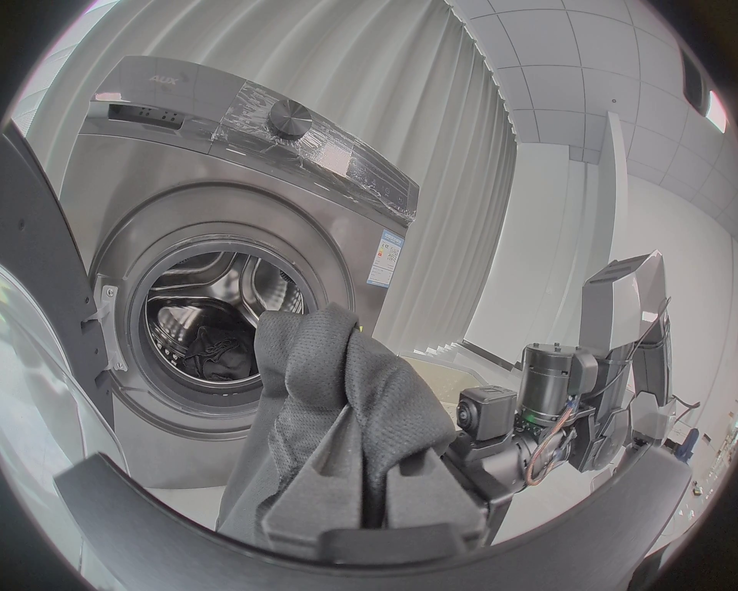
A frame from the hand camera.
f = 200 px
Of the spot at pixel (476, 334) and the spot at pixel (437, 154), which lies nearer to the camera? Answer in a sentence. Looking at the spot at pixel (476, 334) and the spot at pixel (437, 154), what sits nearer the lens is the spot at pixel (437, 154).
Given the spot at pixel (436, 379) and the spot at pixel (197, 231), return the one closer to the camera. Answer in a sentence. Weighing the spot at pixel (436, 379) against the spot at pixel (197, 231) for camera distance, the nearer is the spot at pixel (197, 231).
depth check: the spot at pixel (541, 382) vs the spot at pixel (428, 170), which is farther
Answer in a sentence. When the spot at pixel (541, 382) and the spot at pixel (428, 170) are compared by camera distance, the farther is the spot at pixel (428, 170).
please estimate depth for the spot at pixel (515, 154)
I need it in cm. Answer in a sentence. From the viewpoint of this photo, the spot at pixel (515, 154) is 184.4 cm away.
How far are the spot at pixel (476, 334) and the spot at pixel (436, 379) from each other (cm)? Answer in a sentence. As the crow flies, the spot at pixel (476, 334) to the spot at pixel (436, 379) is 183.1 cm.
